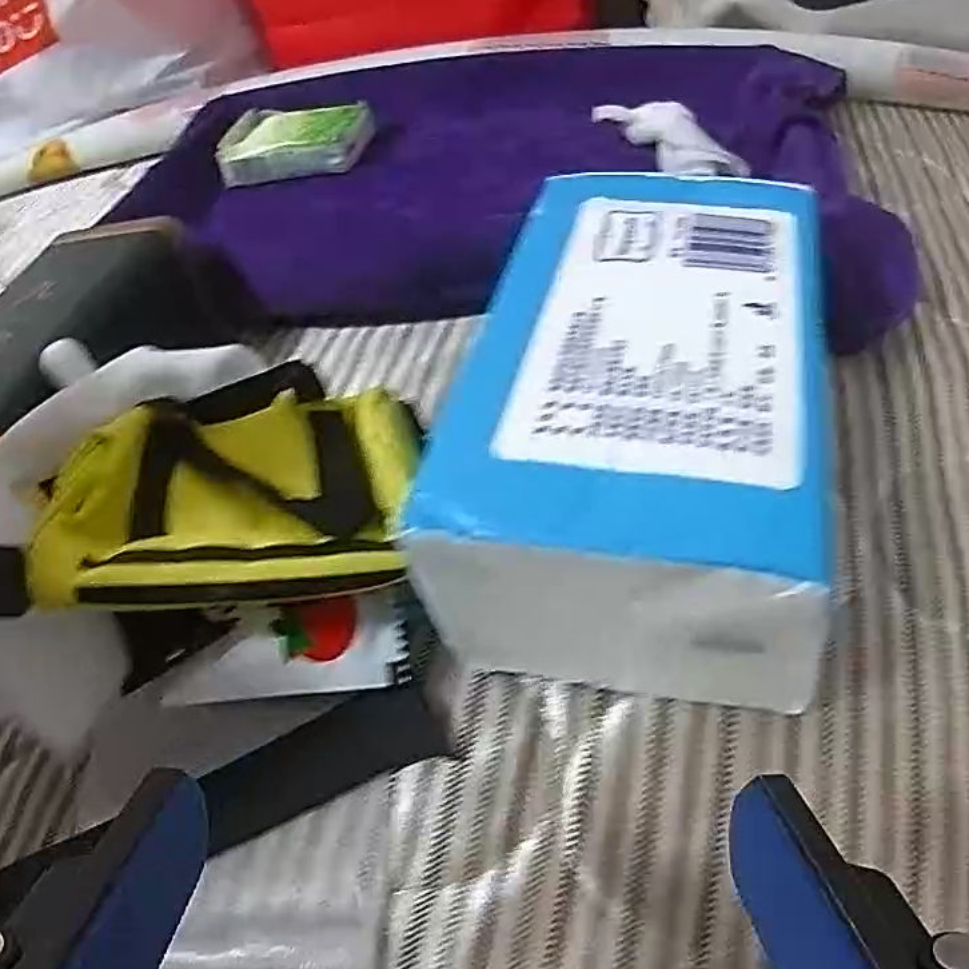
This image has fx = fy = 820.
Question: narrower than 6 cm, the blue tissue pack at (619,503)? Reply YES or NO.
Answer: NO.

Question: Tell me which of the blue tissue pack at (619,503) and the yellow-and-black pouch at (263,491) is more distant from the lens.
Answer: The yellow-and-black pouch.

